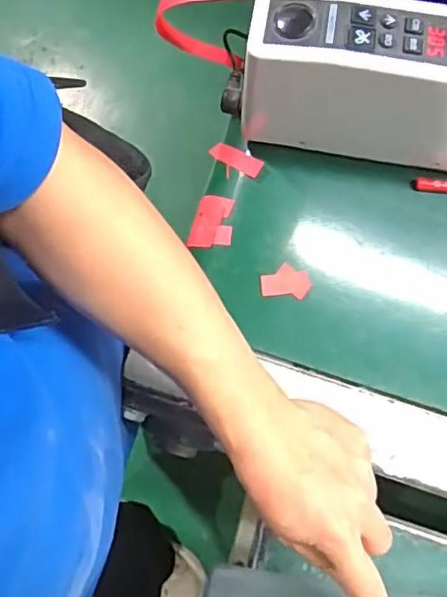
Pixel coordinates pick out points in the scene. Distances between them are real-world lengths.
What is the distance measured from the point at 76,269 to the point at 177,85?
1099 mm

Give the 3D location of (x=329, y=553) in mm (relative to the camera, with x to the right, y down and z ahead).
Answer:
(56, 124, 335)

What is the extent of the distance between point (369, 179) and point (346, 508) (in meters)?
0.244

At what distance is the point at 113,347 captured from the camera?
1.387 feet

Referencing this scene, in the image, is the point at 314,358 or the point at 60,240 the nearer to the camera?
the point at 60,240

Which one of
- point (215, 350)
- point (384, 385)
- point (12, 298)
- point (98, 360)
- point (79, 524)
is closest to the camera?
point (12, 298)

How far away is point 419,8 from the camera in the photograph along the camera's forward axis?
1.045 feet

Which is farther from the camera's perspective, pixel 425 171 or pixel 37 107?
pixel 425 171

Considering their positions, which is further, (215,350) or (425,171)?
(425,171)

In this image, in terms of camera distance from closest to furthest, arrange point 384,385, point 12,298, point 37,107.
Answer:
point 37,107 < point 12,298 < point 384,385

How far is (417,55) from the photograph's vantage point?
1.036 feet

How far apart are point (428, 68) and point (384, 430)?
0.827 feet

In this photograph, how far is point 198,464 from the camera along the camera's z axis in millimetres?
1184

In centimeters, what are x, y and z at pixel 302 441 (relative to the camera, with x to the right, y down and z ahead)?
(4.4, 7.2, 34.1)

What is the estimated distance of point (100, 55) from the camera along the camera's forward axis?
131.4cm

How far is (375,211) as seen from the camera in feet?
1.498

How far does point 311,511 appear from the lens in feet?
1.088

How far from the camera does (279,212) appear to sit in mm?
457

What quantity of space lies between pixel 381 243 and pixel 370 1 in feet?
0.647

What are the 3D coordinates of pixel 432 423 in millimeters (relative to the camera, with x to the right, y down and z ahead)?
(149, 82, 434)

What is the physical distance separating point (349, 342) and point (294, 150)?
0.156 meters

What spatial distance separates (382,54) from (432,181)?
15.9 centimetres

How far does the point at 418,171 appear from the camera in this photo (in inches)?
17.81
